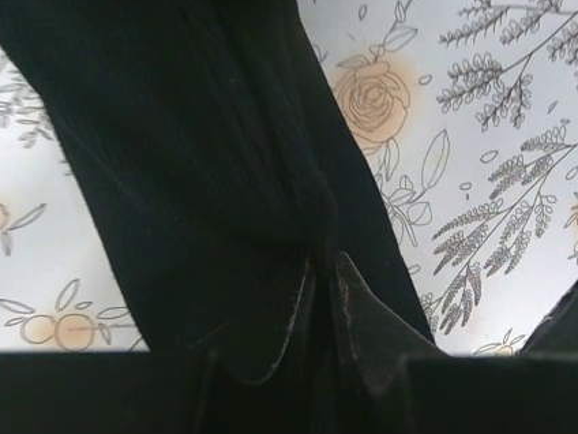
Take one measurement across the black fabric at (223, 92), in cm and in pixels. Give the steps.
True size ≈ 7.6 cm
Opposite edges: (74, 171), (311, 47)
Size in pixels = √((311 - 74)² + (171 - 47)²) = 267 px
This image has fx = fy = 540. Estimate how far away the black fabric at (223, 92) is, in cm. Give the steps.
Distance from the camera = focal length · true size / size in pixels = 540 · 7.6 / 267 = 15.4 cm
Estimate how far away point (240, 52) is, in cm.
14.9
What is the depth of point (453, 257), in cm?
19.2
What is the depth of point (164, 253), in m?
0.157
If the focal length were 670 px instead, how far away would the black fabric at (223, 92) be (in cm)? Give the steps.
Distance from the camera = focal length · true size / size in pixels = 670 · 7.6 / 267 = 19.1 cm
